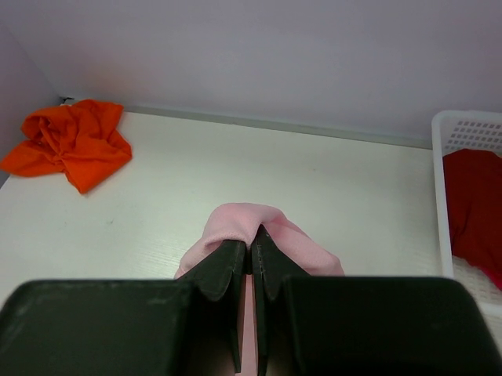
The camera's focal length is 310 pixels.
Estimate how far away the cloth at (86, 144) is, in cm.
66.9
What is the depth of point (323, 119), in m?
0.671
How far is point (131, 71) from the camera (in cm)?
68.1
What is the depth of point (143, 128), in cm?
72.2
